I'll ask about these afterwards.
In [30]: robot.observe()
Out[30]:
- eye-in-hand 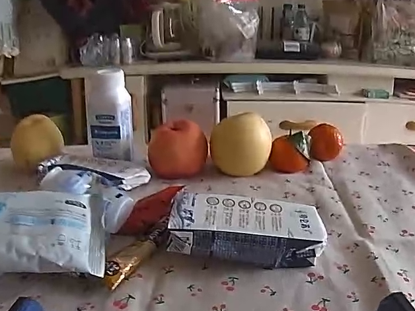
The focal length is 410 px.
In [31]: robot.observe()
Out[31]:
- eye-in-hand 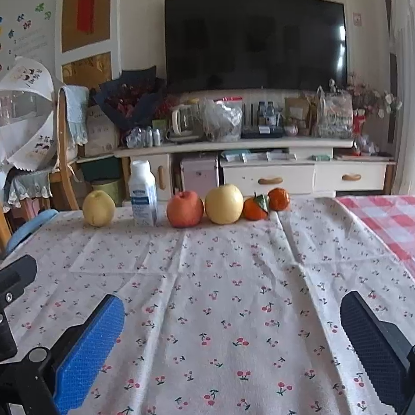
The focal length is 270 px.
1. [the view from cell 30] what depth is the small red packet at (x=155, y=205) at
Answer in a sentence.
The z-distance from the camera to the small red packet at (x=155, y=205) is 0.368 m.
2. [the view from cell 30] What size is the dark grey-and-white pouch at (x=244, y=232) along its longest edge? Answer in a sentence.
Along its longest axis, the dark grey-and-white pouch at (x=244, y=232) measures 0.130 m.
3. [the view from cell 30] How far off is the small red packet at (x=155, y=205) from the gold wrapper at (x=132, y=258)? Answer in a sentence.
In the real scene, the gold wrapper at (x=132, y=258) and the small red packet at (x=155, y=205) are separated by 0.060 m, point to point.
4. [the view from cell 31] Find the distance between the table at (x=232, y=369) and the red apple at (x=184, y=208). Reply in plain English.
Straight-line distance, the table at (x=232, y=369) to the red apple at (x=184, y=208): 0.334 m.
